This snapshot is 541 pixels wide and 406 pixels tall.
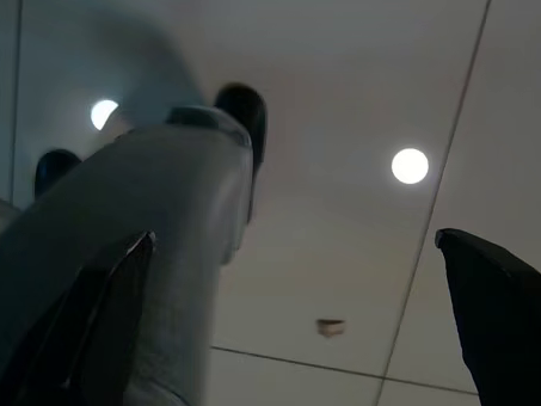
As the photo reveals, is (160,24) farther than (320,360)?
No

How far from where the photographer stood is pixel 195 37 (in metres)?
0.602

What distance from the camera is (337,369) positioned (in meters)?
0.757

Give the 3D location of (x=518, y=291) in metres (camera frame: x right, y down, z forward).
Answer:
(0.043, 0.015, 0.086)

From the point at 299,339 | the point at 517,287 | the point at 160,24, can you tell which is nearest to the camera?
the point at 517,287

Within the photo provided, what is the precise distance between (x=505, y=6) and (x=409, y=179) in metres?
0.243

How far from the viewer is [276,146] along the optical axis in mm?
649

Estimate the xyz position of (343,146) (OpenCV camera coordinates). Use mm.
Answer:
(98, -77, 651)

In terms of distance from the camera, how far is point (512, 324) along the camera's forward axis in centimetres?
8.7

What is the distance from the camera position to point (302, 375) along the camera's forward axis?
75.8 cm

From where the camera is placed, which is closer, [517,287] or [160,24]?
[517,287]

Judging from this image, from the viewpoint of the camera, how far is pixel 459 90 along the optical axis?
62.7cm

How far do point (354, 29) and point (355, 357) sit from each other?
478 millimetres

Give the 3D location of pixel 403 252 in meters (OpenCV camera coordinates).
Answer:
(0.189, 0.070, 0.701)

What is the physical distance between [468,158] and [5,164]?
62.0 centimetres

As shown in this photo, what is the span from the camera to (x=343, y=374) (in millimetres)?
760

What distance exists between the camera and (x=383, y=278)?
71.4 cm

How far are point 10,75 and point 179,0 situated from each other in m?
0.242

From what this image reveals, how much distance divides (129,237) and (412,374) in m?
0.747

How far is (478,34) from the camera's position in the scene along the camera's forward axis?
0.599m

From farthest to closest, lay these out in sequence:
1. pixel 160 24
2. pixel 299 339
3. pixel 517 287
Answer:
pixel 299 339
pixel 160 24
pixel 517 287

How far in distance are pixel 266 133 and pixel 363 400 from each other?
17.57 inches

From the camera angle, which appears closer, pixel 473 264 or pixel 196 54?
pixel 473 264
